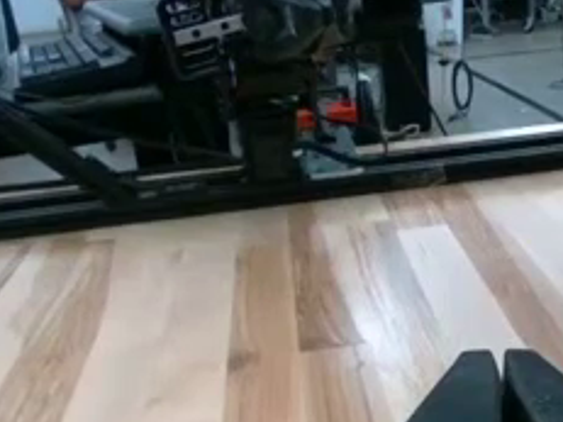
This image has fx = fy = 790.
the spot at pixel x=305, y=401 z distance from camera: 43.6 centimeters
closer to viewer the spot at pixel x=98, y=332 vs the spot at pixel x=322, y=354: The spot at pixel x=322, y=354
distance from camera to the spot at pixel x=247, y=367: 48.2 centimeters
the spot at pixel x=52, y=106 range from camera: 105.3 centimeters
the spot at pixel x=393, y=159 depth value: 80.0 centimeters
depth to the spot at pixel x=101, y=120: 106.5 centimeters
